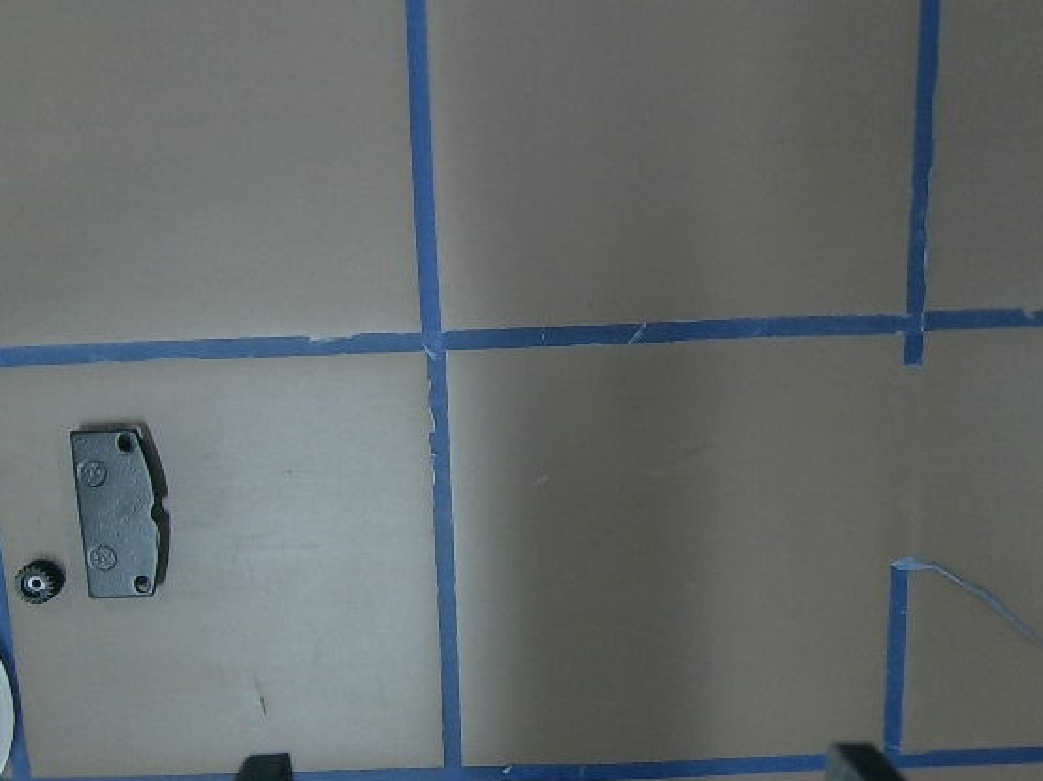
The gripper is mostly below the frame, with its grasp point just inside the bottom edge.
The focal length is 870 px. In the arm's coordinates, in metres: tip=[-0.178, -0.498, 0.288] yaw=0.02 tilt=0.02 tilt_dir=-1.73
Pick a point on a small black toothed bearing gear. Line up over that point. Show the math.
Small black toothed bearing gear: pixel (42, 578)
Going straight down, the gripper lands at: (514, 491)
Error right in the image ~ -0.248 m
Error up in the image ~ -0.041 m
Image right, in the arm's axes = (cos(yaw), sin(yaw)) = (cos(0.02), sin(0.02)) = (1.000, 0.020)
Image up, in the arm's axes = (-sin(yaw), cos(yaw)) = (-0.020, 1.000)
Move = error right * image right + error up * image up = -0.248 * (1.000, 0.020) + (-0.041) * (-0.020, 1.000) = (-0.247, -0.046) m
Goal = tip + move = (-0.178, -0.498) + (-0.247, -0.046) = (-0.425, -0.544) m
Distance to move = sqrt((-0.247)**2 + (-0.046)**2) = 0.251 m
Lined up to begin with (within 0.02 m)? 0.251 >= 0.02, so no
